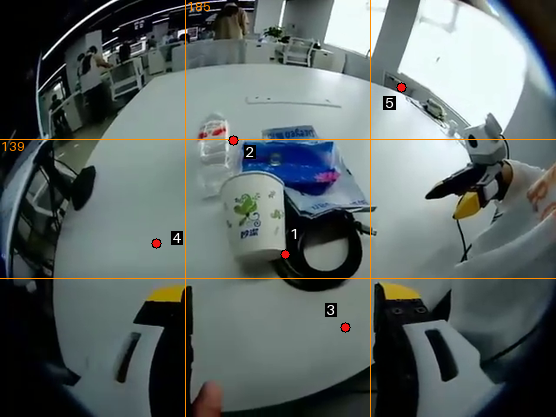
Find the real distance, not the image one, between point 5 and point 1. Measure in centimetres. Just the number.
257.7
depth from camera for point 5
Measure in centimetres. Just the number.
159.5
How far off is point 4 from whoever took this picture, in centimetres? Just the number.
18.7
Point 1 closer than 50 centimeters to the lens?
yes
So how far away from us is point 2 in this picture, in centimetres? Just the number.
31.8
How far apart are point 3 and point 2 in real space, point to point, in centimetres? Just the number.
34.1
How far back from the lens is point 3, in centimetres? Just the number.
16.5
